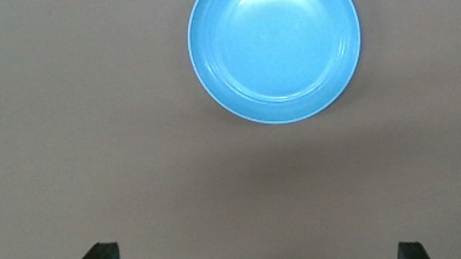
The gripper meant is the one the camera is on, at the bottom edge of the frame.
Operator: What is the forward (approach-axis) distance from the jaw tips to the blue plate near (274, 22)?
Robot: 0.395 metres
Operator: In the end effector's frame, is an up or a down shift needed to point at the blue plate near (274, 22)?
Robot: up
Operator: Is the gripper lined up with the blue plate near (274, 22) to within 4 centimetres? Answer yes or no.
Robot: no
